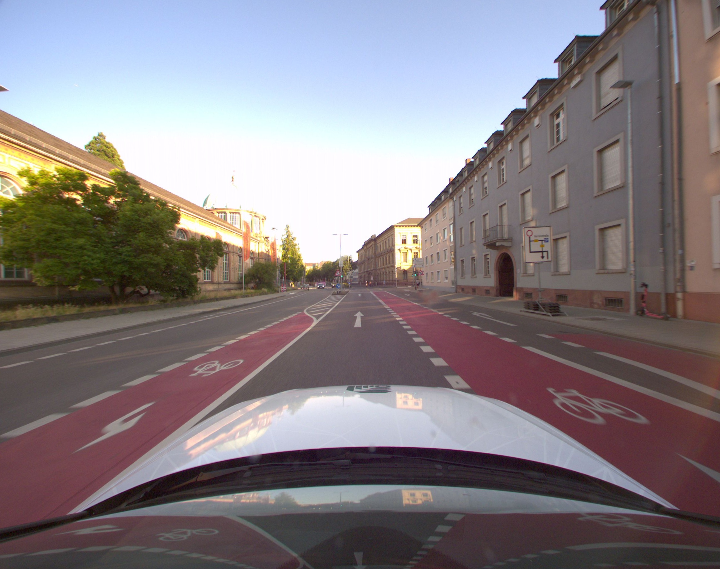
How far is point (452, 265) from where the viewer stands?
106ft

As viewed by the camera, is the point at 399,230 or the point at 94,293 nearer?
the point at 94,293

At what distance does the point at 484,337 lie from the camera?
22.9 feet

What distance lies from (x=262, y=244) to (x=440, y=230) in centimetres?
3392

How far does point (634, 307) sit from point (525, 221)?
8689 mm

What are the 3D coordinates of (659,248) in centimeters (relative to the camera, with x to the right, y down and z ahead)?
(1037, -120, 950)

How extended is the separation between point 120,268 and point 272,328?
11528 mm

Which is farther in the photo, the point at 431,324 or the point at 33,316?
the point at 33,316

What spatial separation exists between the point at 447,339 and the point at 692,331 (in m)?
6.41

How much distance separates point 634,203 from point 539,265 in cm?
612

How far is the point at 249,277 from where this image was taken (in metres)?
41.2

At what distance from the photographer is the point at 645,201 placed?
9.93 metres

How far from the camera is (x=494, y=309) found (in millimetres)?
13963

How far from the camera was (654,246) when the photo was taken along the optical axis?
9681 millimetres

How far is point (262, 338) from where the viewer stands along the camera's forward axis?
24.5 ft

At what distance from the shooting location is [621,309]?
11.0 m

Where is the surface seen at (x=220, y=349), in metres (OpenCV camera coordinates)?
(-3.40, 1.54, 6.35)

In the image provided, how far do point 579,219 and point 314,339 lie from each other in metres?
13.9

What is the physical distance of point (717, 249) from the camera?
800cm

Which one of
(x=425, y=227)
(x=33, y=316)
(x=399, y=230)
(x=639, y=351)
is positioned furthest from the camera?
(x=399, y=230)

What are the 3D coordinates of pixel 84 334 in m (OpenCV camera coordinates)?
(-9.46, 1.73, 9.08)

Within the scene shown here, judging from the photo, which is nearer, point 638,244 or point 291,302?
point 638,244

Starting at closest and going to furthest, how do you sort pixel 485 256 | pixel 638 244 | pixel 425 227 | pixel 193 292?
1. pixel 638 244
2. pixel 193 292
3. pixel 485 256
4. pixel 425 227
